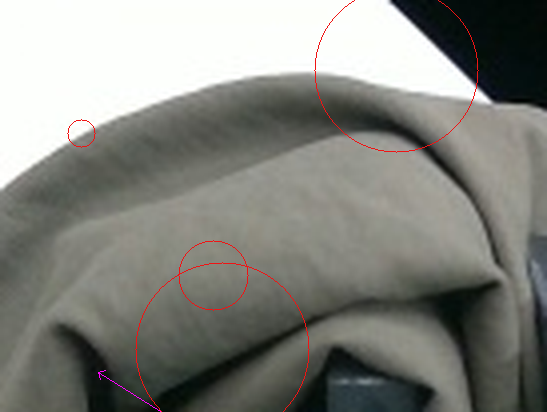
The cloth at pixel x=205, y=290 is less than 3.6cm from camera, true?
no

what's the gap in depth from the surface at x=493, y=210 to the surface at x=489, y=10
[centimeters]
That's about 106.4cm.

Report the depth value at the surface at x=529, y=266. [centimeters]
Its depth is about 9.4cm.

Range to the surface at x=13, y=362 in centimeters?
Around 9.1cm.

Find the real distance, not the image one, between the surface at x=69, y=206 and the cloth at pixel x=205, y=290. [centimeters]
Looks like 2.3cm.

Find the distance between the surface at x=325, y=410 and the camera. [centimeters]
8.8cm or so.

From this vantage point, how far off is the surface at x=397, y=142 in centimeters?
Depth: 9.7cm.

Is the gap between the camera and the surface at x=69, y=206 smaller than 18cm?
yes

